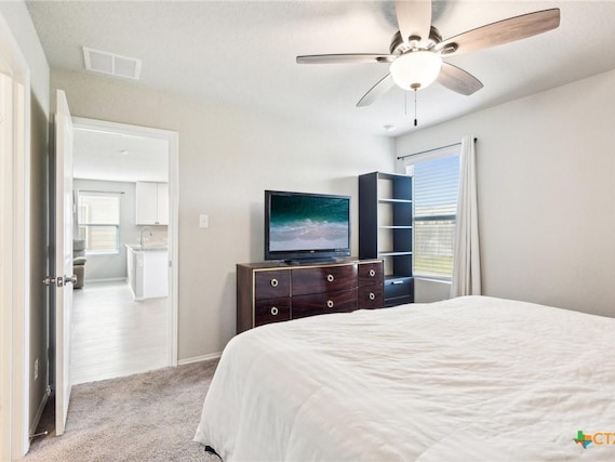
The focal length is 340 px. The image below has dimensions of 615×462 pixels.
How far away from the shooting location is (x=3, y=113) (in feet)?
6.05

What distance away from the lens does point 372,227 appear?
13.4 ft

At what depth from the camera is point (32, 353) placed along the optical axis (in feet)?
7.09

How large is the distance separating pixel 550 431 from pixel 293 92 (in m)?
2.95

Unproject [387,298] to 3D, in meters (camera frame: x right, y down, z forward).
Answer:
(0.97, 0.81, 4.05)

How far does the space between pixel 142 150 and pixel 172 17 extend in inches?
147

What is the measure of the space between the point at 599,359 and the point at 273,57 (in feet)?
8.30

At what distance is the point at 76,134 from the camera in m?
4.57

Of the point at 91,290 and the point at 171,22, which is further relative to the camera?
the point at 91,290

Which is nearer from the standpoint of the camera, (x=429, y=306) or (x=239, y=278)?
(x=429, y=306)

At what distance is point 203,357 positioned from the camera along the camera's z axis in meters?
3.29

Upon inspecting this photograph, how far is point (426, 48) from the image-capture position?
185 cm

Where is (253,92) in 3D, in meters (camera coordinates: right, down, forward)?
(-0.49, -1.26, 3.10)

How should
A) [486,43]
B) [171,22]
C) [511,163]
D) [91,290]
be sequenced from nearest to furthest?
1. [486,43]
2. [171,22]
3. [511,163]
4. [91,290]

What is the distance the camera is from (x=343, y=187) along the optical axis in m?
4.22

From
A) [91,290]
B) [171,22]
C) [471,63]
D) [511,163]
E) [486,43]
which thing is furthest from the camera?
[91,290]

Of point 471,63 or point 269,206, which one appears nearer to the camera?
point 471,63

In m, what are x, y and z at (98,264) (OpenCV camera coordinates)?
(-5.12, 0.82, 8.55)

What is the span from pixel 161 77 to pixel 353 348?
2642mm

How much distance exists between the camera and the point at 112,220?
8794 mm

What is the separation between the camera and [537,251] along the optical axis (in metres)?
3.05

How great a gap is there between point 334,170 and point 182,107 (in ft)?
5.95

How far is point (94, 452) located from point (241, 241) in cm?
202
